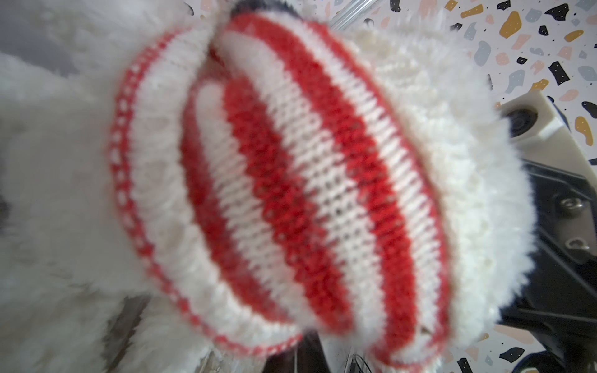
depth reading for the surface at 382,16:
63.6 centimeters
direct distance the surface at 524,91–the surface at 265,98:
79.3 centimeters
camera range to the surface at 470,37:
56.9 centimeters
